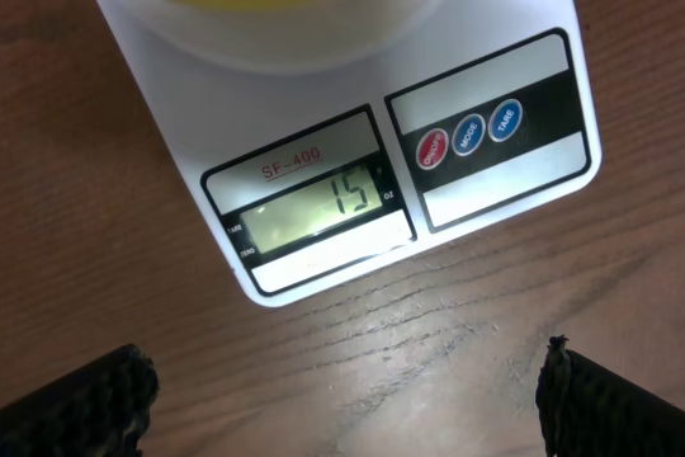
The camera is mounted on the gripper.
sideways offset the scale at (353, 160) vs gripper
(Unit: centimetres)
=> 0.2 centimetres right.
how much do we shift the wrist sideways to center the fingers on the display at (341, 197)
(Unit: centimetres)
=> 0.2 centimetres left.
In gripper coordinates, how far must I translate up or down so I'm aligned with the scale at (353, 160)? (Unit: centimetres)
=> 2.8 centimetres up.
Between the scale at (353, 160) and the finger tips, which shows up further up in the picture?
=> The scale at (353, 160).
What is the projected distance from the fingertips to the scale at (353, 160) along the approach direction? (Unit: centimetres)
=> About 7.7 centimetres.
